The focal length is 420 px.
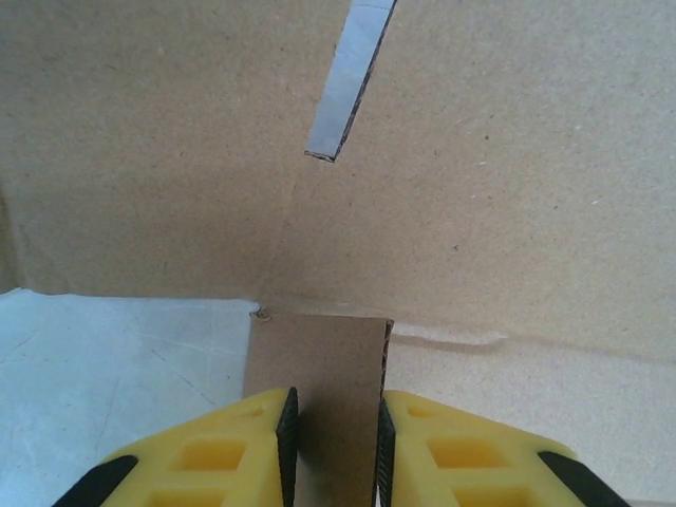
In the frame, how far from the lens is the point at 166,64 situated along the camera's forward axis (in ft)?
0.368

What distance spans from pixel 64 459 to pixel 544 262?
157 mm

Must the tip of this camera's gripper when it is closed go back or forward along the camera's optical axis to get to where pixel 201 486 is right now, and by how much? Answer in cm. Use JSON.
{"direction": "back", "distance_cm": 3.6}

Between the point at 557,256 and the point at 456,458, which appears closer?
the point at 456,458

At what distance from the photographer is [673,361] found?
6.54 inches

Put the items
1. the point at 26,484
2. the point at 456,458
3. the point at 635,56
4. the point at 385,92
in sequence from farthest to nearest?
the point at 635,56 > the point at 385,92 > the point at 26,484 > the point at 456,458

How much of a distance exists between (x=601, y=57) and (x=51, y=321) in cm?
21.1

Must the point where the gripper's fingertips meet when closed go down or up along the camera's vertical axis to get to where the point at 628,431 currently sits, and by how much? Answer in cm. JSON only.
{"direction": "down", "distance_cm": 3.2}

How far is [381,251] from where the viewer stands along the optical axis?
0.129m

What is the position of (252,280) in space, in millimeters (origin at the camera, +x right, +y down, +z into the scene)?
(-22, 7, 116)

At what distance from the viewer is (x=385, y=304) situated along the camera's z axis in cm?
12.8

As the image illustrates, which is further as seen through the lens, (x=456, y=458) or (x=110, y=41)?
(x=110, y=41)

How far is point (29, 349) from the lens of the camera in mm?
98

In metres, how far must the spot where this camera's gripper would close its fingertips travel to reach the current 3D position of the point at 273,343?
0.024

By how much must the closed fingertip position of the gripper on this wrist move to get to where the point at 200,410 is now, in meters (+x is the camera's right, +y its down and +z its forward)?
(-0.036, 0.006, 0.017)

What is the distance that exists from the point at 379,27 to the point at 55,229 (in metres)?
0.112

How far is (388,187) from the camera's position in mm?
131

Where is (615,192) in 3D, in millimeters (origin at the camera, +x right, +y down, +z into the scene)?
(112, -25, 162)

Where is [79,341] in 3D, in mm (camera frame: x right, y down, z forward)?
(-62, 22, 102)

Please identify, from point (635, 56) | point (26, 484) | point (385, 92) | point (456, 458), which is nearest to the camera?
point (456, 458)

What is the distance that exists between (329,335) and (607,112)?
0.496 ft

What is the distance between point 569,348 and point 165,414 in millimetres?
137

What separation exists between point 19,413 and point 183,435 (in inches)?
2.23

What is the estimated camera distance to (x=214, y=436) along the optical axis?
0.069 metres

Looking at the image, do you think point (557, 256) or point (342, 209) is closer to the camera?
point (342, 209)

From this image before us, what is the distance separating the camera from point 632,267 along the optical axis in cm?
16.2

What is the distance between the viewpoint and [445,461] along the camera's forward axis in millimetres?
68
